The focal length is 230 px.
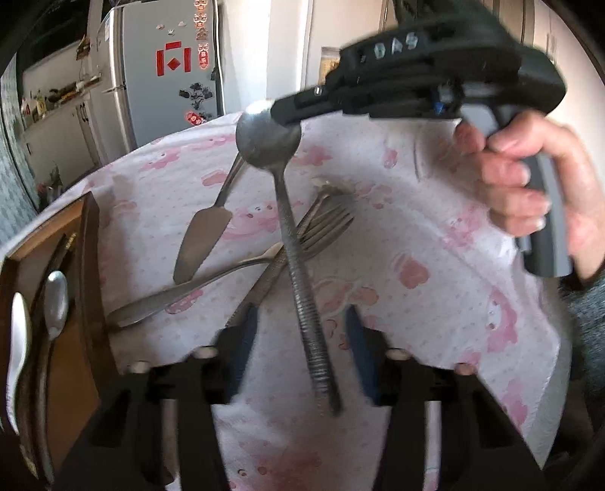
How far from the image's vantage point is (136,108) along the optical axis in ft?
1.667

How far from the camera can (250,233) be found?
0.182m

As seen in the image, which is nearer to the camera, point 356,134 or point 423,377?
point 423,377

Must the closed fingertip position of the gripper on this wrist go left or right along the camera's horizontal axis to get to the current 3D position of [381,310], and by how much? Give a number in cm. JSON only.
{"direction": "right", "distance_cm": 5.4}

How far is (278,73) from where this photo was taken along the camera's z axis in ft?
2.098

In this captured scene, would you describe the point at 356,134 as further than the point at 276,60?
No

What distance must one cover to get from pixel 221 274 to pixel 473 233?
0.254m

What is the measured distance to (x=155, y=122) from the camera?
59.8cm

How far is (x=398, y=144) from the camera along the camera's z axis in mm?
247

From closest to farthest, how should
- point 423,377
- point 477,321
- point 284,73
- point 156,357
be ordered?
point 423,377
point 156,357
point 477,321
point 284,73

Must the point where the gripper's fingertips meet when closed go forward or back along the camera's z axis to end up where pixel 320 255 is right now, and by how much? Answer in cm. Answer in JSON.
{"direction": "forward", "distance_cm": 4.2}

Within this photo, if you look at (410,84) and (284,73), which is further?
(284,73)

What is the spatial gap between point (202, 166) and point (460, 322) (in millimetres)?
307

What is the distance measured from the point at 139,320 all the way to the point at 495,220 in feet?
0.759

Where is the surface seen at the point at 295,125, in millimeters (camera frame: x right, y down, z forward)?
(-4, -87, 145)

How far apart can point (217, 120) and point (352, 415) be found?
1.480ft

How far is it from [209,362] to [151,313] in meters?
0.087

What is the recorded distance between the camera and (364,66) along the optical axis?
0.252ft

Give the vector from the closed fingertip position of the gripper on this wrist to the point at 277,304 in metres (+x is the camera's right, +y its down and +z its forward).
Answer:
(-0.014, -0.001, 0.013)

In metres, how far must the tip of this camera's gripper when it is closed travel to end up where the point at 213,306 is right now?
0.056

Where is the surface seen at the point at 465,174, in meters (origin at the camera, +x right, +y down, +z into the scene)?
(0.207, -0.095, 0.226)

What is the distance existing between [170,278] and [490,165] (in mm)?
215

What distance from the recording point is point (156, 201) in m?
0.204

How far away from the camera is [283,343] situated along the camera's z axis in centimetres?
12.7

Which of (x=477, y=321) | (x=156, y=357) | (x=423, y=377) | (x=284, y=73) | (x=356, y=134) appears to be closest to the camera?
(x=423, y=377)

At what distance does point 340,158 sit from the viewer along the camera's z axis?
0.920ft

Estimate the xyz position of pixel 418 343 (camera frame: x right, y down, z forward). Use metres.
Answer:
(0.077, 0.061, 0.129)
